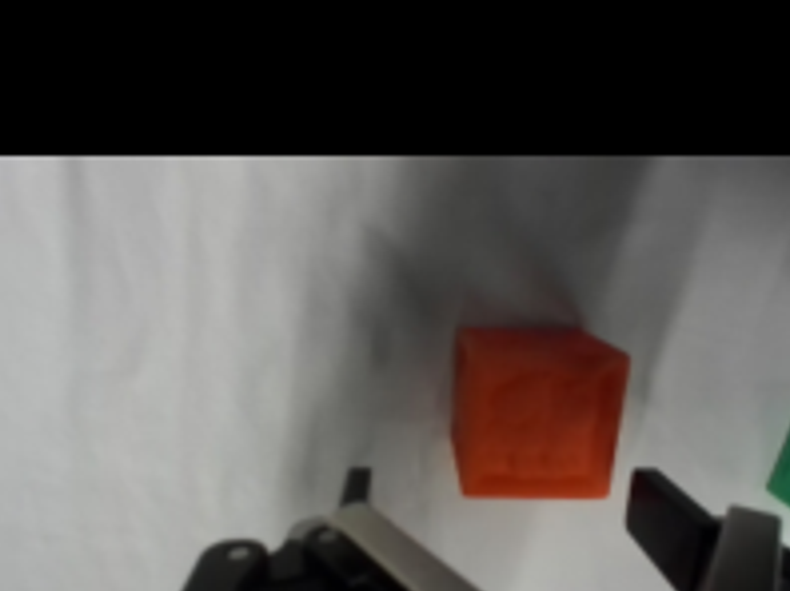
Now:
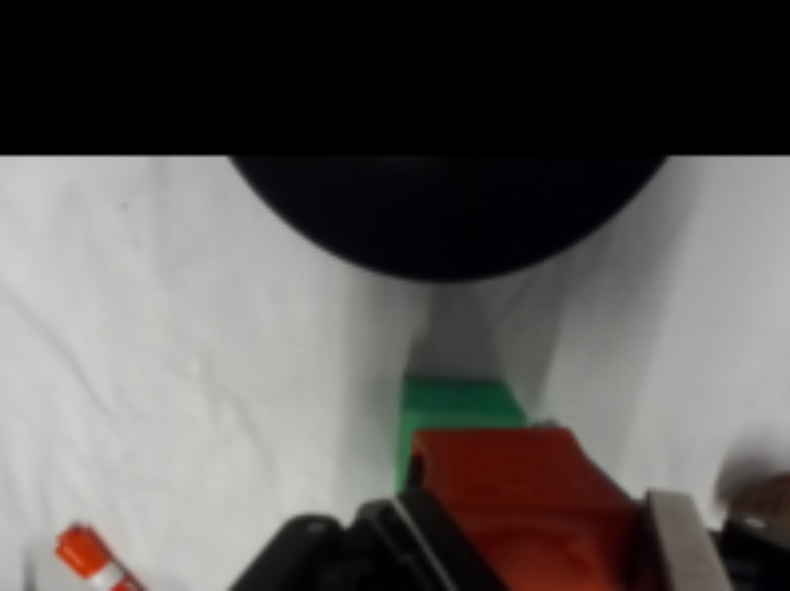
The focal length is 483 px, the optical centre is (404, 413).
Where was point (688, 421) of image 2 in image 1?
out of view
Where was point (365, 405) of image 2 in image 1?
[754, 409]
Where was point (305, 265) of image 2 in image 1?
[741, 242]
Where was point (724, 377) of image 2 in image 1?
out of view
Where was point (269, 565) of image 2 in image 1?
on the gripper
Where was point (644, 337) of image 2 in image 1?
out of view
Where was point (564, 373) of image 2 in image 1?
out of view
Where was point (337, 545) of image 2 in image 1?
on the gripper
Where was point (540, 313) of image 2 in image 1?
out of view
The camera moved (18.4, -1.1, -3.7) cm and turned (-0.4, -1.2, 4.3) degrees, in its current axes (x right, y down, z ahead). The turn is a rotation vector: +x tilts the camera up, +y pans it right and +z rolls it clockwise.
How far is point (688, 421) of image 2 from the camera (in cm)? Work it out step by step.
Match in image 1: out of view, so can't triangulate
Estimated depth ≈ 25.4 cm
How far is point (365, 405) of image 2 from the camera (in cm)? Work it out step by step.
Match in image 1: (754, 409)
Lens distortion: small
With the camera's turn undone = (754, 409) rotated by (0.4, 1.2, -4.3) degrees = (768, 379)
Disparity in x = 768 - 365 = 403 px
Pixels from centre = 768 - 404 = 364 px
Depth = (focal length · move right - pixels from centre · move ahead) / disparity = (483 · 18.4 - 364 · (-3.7)) / 403 = (8887.2 - (-1346.8)) / 403 = 10234 / 403 = 25.4 cm
